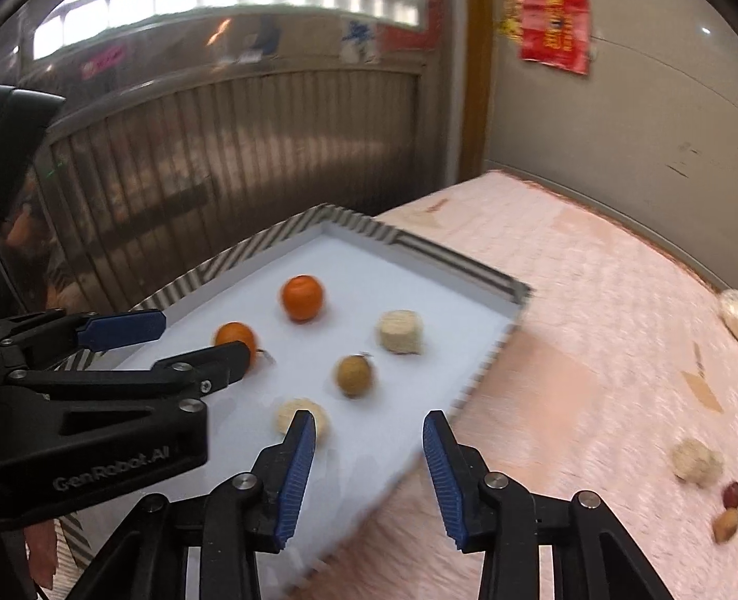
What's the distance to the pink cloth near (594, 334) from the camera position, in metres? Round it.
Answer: The camera is 0.23 m from the pink cloth near (594, 334).
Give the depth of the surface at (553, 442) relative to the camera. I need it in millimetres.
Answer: Maybe 157 mm.
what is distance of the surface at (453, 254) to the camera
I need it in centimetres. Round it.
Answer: Somewhere near 25 cm.
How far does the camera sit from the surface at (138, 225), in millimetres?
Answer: Maybe 287 mm.
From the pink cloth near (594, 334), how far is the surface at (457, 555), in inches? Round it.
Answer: It comes to 9 in.
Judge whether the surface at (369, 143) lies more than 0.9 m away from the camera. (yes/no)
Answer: no
